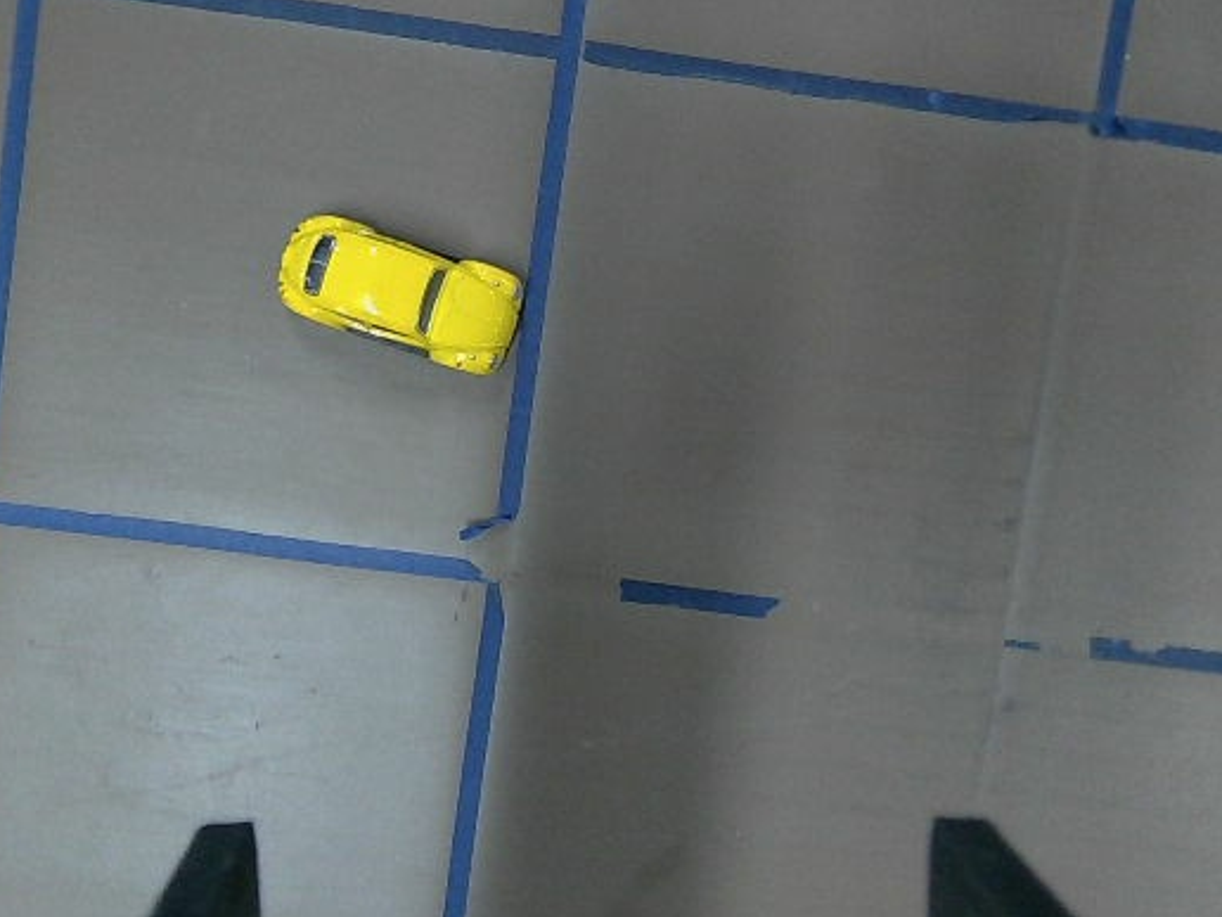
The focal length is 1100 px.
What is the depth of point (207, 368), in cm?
50.3
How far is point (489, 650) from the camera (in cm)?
51.1
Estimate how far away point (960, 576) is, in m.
0.513
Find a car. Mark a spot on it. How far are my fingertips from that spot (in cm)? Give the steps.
Where the fingertips would meet: at (600, 829), depth ≈ 16.0 cm
Car: at (354, 278), depth ≈ 46.7 cm
Forward = object depth - fingertip depth = 46.7 - 16.0 = 30.7 cm
Right of the fingertips ≈ -8.2 cm
Down from the fingertips ≈ -12.3 cm
Total distance = sqrt(forward^2 + right^2 + down^2) = sqrt(30.7^2 + (-8.2)^2 + (-12.3)^2) = 34.1 cm
